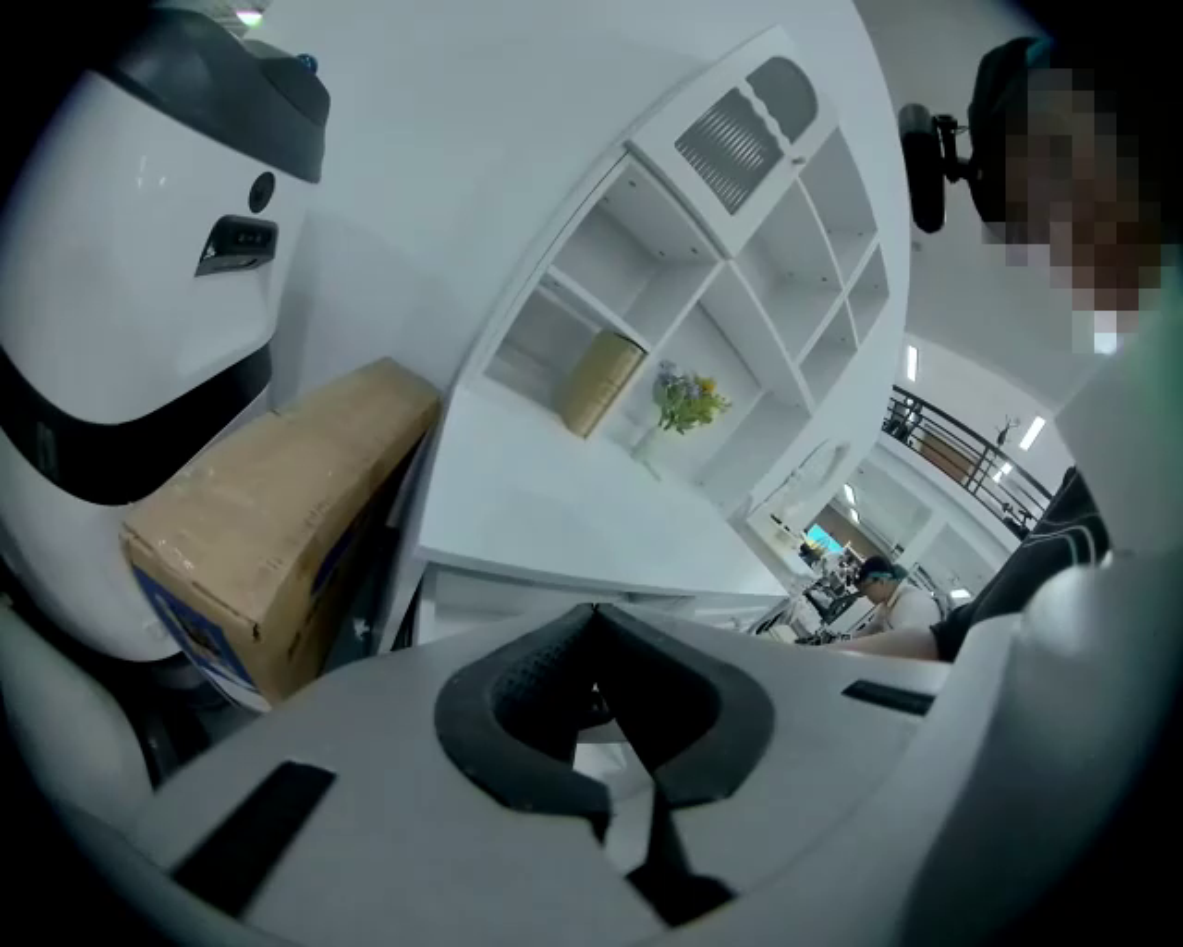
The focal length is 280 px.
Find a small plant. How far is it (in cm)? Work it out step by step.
Location: (688, 400)
Endpoints: (677, 431), (698, 375)
Size in pixels = sqrt((698 - 677)^2 + (431 - 375)^2) = 60 px
Real size ≈ 17.8 cm
Depth = focal length * real size / size in pixels = 280 * 17.8 / 60 = 83.1 cm
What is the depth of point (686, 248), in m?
0.51
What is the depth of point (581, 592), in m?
0.42
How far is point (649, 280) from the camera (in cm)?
65.9
